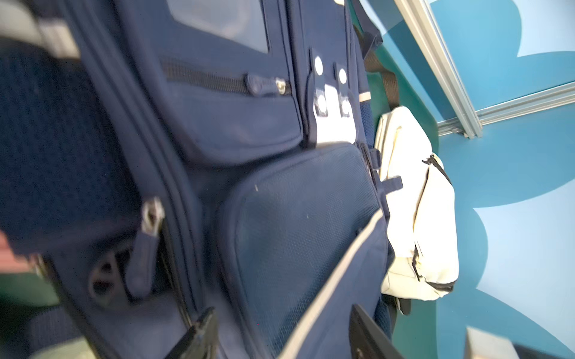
### Which is the closer one to the gripper tips, the pocket zipper at column 254, row 85 or the navy bag at column 228, row 152?
the navy bag

